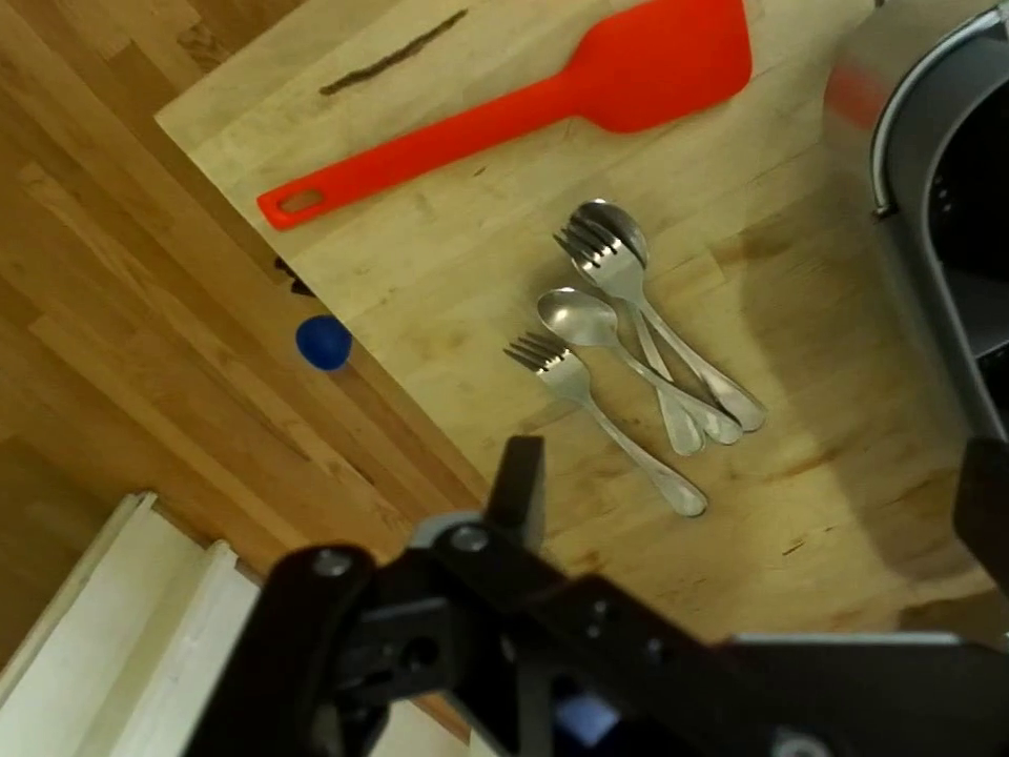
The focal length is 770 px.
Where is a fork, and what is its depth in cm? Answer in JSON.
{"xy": [542, 355], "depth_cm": 46.1}
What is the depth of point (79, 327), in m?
1.451
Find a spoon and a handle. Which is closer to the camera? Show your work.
Spoon: at (576, 313), depth ≈ 43.6 cm
Handle: at (529, 108), depth ≈ 37.9 cm
Depths: 37.9 < 43.6
Closer: handle
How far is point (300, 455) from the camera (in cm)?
163.5
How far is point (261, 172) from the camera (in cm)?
39.8
